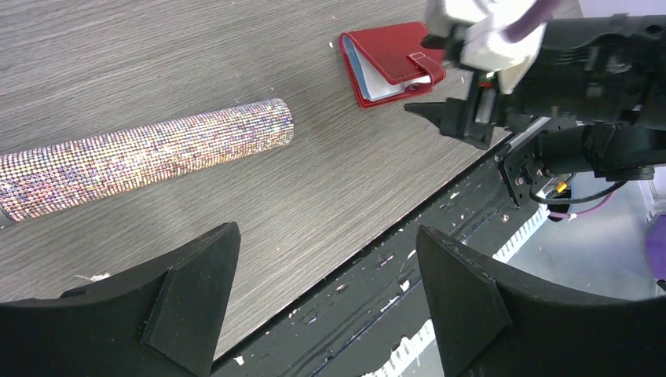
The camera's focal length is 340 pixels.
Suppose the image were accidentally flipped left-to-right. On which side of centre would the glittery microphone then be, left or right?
Right
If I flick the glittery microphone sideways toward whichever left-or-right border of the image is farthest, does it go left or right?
Right
